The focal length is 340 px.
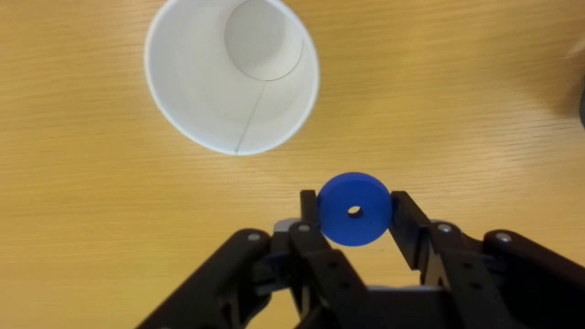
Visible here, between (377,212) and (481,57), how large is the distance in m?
0.174

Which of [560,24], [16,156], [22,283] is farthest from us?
[22,283]

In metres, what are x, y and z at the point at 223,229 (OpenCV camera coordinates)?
(-0.078, 0.070, 0.373)

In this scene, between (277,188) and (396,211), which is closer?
(396,211)

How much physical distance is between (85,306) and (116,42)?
1.278 feet

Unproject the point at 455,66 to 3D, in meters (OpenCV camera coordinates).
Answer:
(0.126, -0.078, 0.261)

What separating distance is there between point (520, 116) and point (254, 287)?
270mm

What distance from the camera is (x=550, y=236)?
0.335 meters

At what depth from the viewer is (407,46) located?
25.7 centimetres

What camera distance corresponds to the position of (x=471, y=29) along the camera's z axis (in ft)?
0.809

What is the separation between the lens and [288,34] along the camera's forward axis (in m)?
0.256

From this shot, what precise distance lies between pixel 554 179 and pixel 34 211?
543mm

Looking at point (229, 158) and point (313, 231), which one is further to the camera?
point (229, 158)

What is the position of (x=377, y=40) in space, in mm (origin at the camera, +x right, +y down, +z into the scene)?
(64, -97, 257)

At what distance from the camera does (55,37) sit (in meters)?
0.280

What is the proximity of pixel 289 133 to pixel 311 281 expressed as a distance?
9.5 cm

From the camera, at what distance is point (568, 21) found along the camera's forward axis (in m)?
0.238

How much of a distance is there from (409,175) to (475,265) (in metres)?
0.227

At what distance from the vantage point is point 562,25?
0.240 meters

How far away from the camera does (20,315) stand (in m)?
0.499

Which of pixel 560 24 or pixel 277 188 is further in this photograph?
pixel 277 188

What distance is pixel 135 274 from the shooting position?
0.428m

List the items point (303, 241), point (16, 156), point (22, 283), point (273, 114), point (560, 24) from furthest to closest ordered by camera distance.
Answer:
point (22, 283), point (16, 156), point (560, 24), point (273, 114), point (303, 241)
